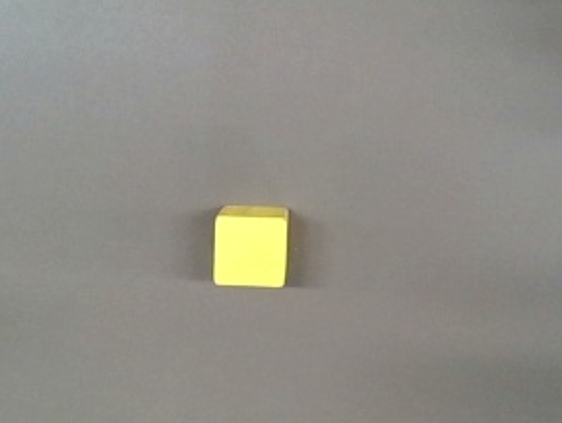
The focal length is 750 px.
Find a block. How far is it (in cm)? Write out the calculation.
Location: (250, 247)
Opposite edges: (214, 247), (289, 247)
Size in the image = 289 − 214 = 75 px
Real size ≈ 5.2 cm
Distance from the camera = focal length × real size ÷ size in the image = 750 × 5.2 ÷ 75 = 52.0 cm
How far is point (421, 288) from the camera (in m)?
0.573
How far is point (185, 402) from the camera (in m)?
0.594
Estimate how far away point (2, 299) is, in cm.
58.7
